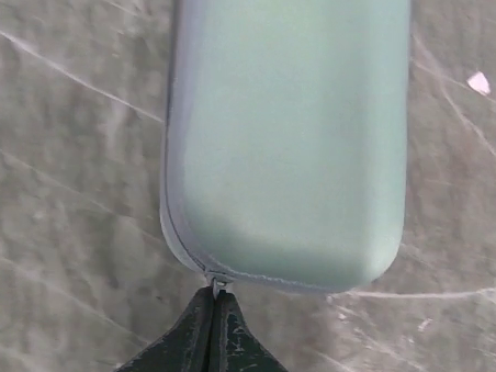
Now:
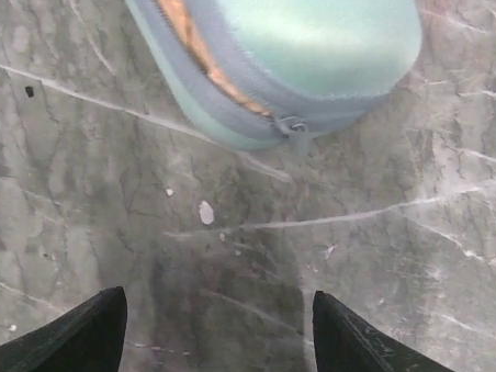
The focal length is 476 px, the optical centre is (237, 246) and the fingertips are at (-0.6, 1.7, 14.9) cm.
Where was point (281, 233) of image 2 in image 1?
[383, 303]
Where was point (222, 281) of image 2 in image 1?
[325, 341]
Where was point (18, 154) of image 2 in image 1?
[140, 194]
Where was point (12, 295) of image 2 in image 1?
[121, 333]
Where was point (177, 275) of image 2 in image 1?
[284, 332]
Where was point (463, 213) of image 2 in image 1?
out of view
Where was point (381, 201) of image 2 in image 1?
[472, 284]
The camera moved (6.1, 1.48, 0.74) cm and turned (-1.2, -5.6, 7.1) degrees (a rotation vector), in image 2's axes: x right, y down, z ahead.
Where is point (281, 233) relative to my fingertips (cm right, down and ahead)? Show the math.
Same point in image 1: (383, 303)
Lens distortion: small
Corrected for the turn = (383, 303) rotated by (1.2, 5.6, -7.1) degrees = (441, 273)
Disparity in x = 441 - 281 = 160 px
Pixels from centre = 441 - 237 = 204 px
Depth = (focal length · move right - pixels from centre · move ahead) / disparity = (476 · 6.1 - 204 · 0.74) / 160 = (2903.6 - 150.96) / 160 = 2752.64 / 160 = 17.2 cm
Right of the camera = (x - centre x) · depth / focal length = (281 - 237) · 17.2 / 476 = 1.6 cm
Down from the camera = (y - centre y) · depth / focal length = (233 - 246) · 17.2 / 476 = -0.5 cm
Offset = (right, down, depth) - fingertips = (1.6, -0.5, 17.2) - (-0.6, 1.7, 14.9) = (2.2, -2.2, 2.3) cm
If I closed now, would that point be between the fingertips? no
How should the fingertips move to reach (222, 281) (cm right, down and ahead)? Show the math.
Same point in image 1: (325, 341)
Lens distortion: small
Corrected for the turn = (325, 341) rotated by (1.2, 5.6, -7.1) degrees = (384, 318)
Disparity in x = 384 - 222 = 162 px
Pixels from centre = 384 - 237 = 147 px
Depth = (focal length · move right - pixels from centre · move ahead) / disparity = (476 · 6.1 - 147 · 0.74) / 162 = (2903.6 - 108.78) / 162 = 2794.82 / 162 = 17.3 cm
Right of the camera = (x - centre x) · depth / focal length = (222 - 237) · 17.3 / 476 = -0.5 cm
Down from the camera = (y - centre y) · depth / focal length = (281 - 246) · 17.3 / 476 = 1.3 cm
Offset = (right, down, depth) - fingertips = (-0.5, 1.3, 17.3) - (-0.6, 1.7, 14.9) = (0.1, -0.4, 2.4) cm
If I closed now, would that point be between the fingertips? no
